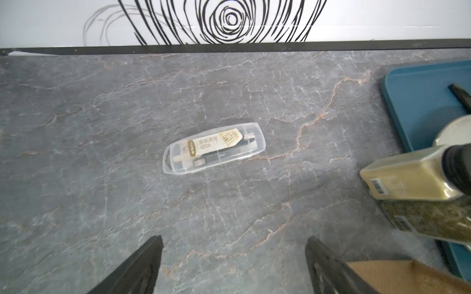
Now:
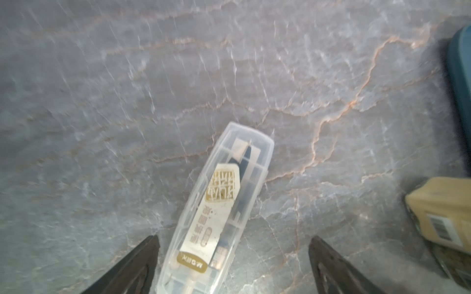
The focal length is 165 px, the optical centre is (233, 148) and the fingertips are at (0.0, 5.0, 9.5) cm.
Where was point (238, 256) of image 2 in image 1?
[252, 201]
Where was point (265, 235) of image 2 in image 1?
[268, 190]
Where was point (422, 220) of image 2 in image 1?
[369, 185]
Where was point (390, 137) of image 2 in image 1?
[347, 136]
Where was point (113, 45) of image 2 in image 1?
[185, 85]
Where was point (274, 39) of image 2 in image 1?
[273, 80]
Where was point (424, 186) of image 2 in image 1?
[370, 164]
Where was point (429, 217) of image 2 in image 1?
[370, 180]
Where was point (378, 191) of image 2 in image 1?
[341, 168]
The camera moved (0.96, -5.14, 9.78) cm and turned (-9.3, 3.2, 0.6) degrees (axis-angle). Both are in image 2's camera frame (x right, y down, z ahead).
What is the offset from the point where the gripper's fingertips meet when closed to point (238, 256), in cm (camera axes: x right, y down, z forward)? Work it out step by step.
Match in image 1: (252, 201)
Lens distortion: small
Without the rotation = (252, 201) rotated by (9.3, -3.2, -0.6) degrees = (243, 172)
Disparity in y = 172 − 256 = -84 px
Pixels from centre = 172 − 148 = 24 px
Depth = (focal length × move down − pixels from centre × move ahead) / disparity = (165 × (-5.14) − 24 × 9.78) / (-84) = (-848.1 − 234.72) / (-84) = -1082.82 / (-84) = 12.9 cm
Right of the camera ≈ 0.4 cm
Down from the camera ≈ 7.9 cm
From the fingertips = (right, down, depth) − fingertips = (0.4, 7.9, 12.9) − (0.0, 5.0, 9.5) = (0.4, 2.9, 3.4) cm
Would the fingertips close on that exact spot? no
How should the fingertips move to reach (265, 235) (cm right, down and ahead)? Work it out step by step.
Match in image 1: (268, 190)
Lens distortion: small
Without the rotation = (268, 190) rotated by (9.3, -3.2, -0.6) degrees = (258, 162)
Disparity in y = 162 − 235 = -73 px
Pixels from centre = 162 − 148 = 14 px
Depth = (focal length × move down − pixels from centre × move ahead) / disparity = (165 × (-5.14) − 14 × 9.78) / (-73) = (-848.1 − 136.92) / (-73) = -985.02 / (-73) = 13.5 cm
Right of the camera ≈ 2.5 cm
Down from the camera ≈ 6.6 cm
From the fingertips = (right, down, depth) − fingertips = (2.5, 6.6, 13.5) − (0.0, 5.0, 9.5) = (2.5, 1.6, 4.0) cm
Would the fingertips close on that exact spot? no
